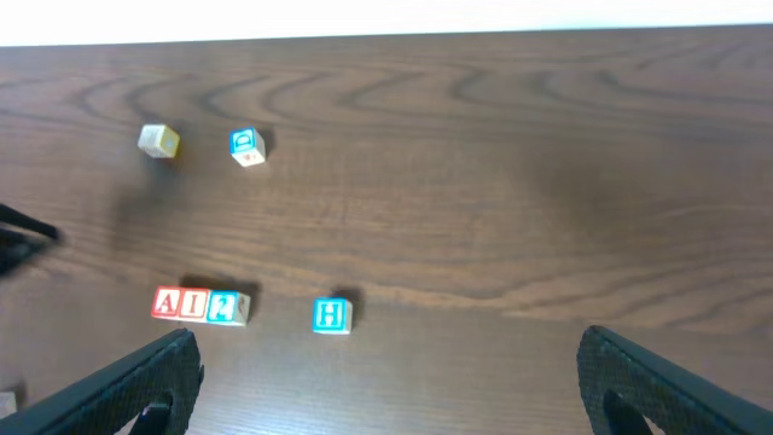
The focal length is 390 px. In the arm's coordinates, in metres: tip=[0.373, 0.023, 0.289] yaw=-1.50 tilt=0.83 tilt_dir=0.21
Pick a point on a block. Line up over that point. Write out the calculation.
Block: pixel (331, 307)
Where the gripper would land: (429, 373)
Gap right in the picture ≈ -0.088 m
Gap up in the picture ≈ 0.056 m
Picture right, in the arm's axes = (cos(yaw), sin(yaw)) = (cos(-1.50), sin(-1.50)) = (0.071, -0.997)
Picture up, in the arm's axes = (-sin(yaw), cos(yaw)) = (0.997, 0.071)
Move = gap right * picture right + gap up * picture up = -0.088 * (0.071, -0.997) + 0.056 * (0.997, 0.071) = (0.050, 0.092) m
Goal = tip + move = (0.373, 0.023) + (0.050, 0.092) = (0.423, 0.115) m
Length of the move = sqrt(0.050^2 + 0.092^2) = 0.105 m
Lined up already (within 0.02 m)? 0.105 >= 0.02, so no
